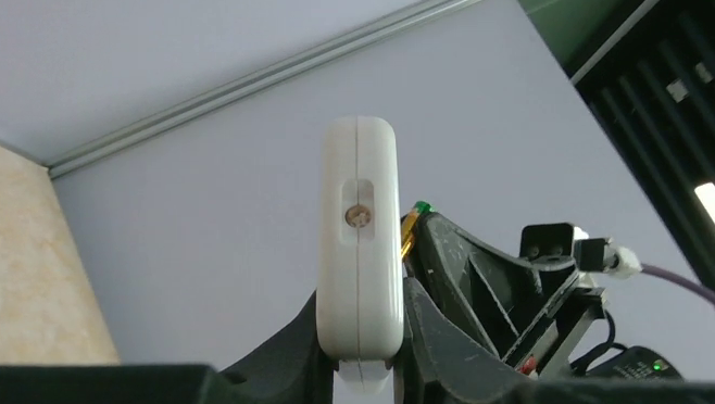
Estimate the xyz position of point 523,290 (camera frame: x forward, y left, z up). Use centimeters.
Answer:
(25.8, -9.3, -5.0)

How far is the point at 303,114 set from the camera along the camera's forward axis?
888 mm

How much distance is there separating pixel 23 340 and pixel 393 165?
60.7 cm

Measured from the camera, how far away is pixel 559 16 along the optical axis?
173.2cm

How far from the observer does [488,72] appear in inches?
35.72

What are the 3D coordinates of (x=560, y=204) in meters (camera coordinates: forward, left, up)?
(0.840, -0.368, -0.005)

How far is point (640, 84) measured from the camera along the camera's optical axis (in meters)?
2.209

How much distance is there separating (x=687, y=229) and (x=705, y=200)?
194 millimetres

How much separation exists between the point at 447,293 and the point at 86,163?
2.718 ft

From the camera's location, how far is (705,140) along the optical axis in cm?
201.5

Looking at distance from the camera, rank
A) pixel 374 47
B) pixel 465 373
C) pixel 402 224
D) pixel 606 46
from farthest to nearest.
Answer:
1. pixel 606 46
2. pixel 374 47
3. pixel 402 224
4. pixel 465 373

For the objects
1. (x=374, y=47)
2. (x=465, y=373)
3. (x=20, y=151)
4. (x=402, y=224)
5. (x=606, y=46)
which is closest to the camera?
(x=465, y=373)

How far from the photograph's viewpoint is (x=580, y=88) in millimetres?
2402

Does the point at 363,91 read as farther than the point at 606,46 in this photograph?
No

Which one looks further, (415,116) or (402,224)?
(415,116)

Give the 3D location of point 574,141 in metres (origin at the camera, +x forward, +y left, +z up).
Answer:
(0.872, -0.407, 0.113)

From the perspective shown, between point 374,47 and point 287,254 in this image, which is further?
point 374,47

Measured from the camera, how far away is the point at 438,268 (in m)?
0.220

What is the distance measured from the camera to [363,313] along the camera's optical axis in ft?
0.285

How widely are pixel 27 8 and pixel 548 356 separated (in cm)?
64.9

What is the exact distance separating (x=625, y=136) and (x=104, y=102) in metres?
2.435

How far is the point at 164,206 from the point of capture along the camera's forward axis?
0.843 metres

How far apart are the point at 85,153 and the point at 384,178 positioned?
2.941 feet
